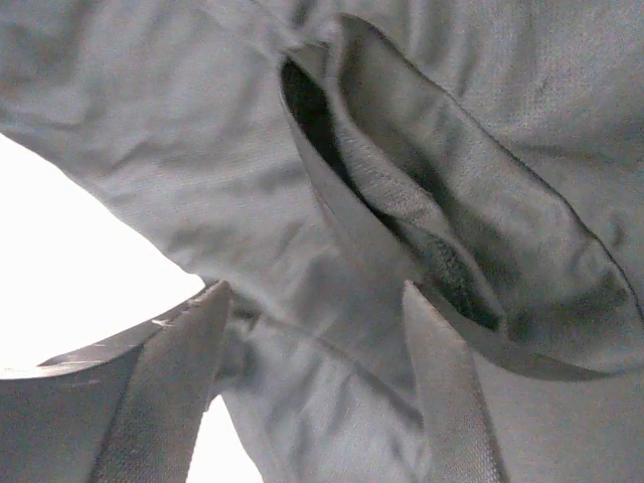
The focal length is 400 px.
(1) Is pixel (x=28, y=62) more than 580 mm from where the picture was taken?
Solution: Nope
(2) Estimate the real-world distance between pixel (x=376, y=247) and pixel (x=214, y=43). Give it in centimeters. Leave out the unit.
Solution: 12.7
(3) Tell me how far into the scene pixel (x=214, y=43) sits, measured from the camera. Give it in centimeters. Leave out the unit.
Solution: 19.0
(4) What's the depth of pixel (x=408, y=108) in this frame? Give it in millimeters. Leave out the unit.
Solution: 159
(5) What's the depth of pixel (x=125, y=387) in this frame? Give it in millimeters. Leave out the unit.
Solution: 75
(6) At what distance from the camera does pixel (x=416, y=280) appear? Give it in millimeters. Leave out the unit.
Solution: 154
